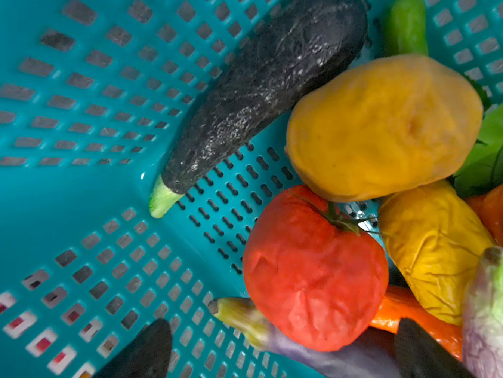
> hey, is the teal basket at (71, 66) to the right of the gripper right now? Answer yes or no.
No.
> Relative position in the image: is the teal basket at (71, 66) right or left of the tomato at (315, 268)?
Left.
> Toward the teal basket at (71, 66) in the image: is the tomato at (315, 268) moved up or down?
Up.
